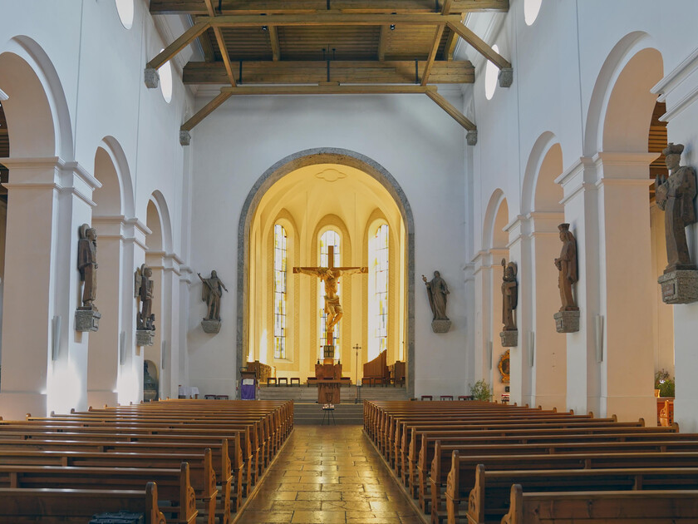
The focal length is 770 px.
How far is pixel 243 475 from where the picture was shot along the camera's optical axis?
7.76 m

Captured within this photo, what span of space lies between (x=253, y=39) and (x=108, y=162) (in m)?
6.16

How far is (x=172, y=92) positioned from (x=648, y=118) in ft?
34.8

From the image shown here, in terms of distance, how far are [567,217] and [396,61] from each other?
8545 millimetres

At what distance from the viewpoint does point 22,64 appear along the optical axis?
901cm

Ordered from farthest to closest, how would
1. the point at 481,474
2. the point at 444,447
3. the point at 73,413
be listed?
1. the point at 73,413
2. the point at 444,447
3. the point at 481,474

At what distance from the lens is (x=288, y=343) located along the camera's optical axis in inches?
1040

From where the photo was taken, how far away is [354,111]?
18.9m

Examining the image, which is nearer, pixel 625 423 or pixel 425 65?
pixel 625 423

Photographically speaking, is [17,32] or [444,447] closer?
[444,447]

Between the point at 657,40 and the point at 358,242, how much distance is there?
1933 cm

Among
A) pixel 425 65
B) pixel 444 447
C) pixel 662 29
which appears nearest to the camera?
pixel 444 447

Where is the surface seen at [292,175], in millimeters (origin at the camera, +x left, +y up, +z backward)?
(1742, 2669, -23779)

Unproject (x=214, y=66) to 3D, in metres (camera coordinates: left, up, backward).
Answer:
(3.09, 4.48, -17.57)

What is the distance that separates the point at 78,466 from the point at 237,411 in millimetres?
5506

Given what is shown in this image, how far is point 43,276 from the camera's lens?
379 inches

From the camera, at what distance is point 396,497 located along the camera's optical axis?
23.4 ft

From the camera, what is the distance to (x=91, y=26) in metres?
11.0

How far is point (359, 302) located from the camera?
2678 cm

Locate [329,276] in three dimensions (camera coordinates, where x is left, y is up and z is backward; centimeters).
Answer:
(58, -43, -2259)

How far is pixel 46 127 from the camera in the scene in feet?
32.1

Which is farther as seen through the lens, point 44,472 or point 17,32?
point 17,32

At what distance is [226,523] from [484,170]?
499 inches
